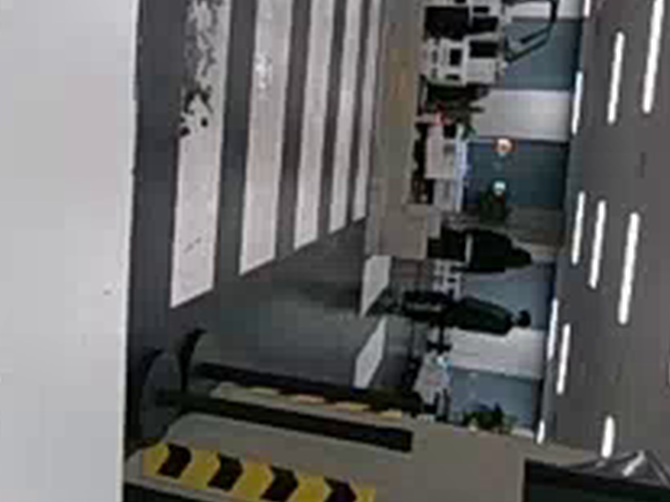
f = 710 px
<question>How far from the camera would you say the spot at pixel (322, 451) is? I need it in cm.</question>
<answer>256.1cm</answer>
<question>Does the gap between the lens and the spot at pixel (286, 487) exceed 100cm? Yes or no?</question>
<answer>Yes</answer>
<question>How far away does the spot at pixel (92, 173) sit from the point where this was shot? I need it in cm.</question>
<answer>51.7cm</answer>
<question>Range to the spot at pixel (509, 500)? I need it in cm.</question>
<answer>239.0cm</answer>
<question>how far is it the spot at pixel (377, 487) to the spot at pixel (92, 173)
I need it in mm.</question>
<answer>2028mm</answer>
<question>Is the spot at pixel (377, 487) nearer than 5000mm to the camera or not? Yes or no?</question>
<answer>Yes</answer>
